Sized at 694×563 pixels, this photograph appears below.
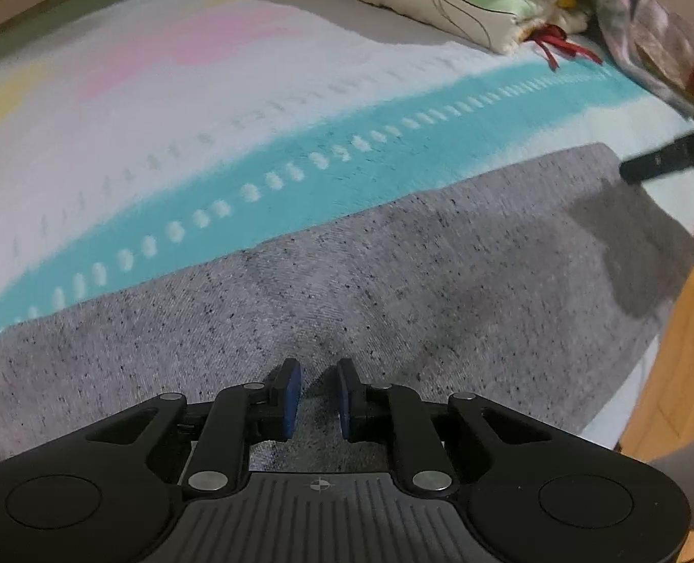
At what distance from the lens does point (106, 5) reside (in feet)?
1.805

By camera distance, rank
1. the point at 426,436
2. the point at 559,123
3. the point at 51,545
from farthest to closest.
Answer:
1. the point at 559,123
2. the point at 426,436
3. the point at 51,545

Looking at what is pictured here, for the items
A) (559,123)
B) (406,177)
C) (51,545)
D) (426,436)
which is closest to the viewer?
(51,545)

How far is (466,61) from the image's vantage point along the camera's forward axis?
33.4 centimetres

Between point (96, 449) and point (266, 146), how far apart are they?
7.78 inches

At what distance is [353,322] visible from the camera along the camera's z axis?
0.157 meters

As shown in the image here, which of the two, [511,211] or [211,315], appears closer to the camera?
[211,315]

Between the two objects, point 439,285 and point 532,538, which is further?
point 439,285

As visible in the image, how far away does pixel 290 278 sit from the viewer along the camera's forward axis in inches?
6.40

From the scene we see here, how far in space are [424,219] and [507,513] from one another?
0.499 feet

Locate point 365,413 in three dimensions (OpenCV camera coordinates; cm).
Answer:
(0.5, 3.6, 9.8)

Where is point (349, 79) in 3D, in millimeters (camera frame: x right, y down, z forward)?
(4, -168, 283)

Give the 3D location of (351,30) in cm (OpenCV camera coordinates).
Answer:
(0.9, -28.9, 36.9)

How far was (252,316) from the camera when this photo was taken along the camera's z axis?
5.99 inches

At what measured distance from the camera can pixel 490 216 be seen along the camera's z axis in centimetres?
19.2

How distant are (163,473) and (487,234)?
0.175 metres

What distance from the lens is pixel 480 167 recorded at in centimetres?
22.2

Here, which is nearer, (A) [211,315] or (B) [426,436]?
(B) [426,436]

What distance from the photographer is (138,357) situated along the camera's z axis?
0.443 ft

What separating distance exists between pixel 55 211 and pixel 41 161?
0.080m

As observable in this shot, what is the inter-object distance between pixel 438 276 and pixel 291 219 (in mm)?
75

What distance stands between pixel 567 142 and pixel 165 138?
31.0 centimetres

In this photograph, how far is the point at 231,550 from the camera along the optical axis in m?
0.044
